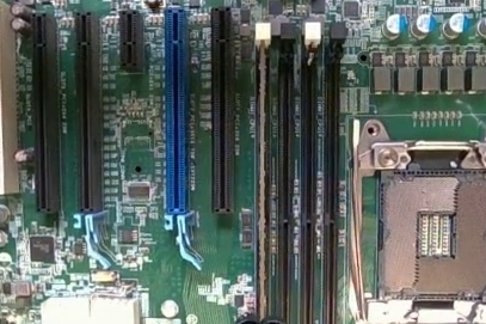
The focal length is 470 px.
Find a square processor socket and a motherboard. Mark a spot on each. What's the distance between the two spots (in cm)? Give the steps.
Square processor socket: at (435, 248), depth ≈ 21.1 cm
Motherboard: at (213, 122), depth ≈ 21.2 cm
Offset across the image ≈ 11.5 cm
Depth offset = 21.2 − 21.1 = 0.1 cm
Distance = √(offset across the image² + depth offset²) = √(11.5² + 0.1²) = 11.5 cm
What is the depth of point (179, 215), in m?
0.205
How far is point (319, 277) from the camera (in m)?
0.214
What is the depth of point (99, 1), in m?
0.216
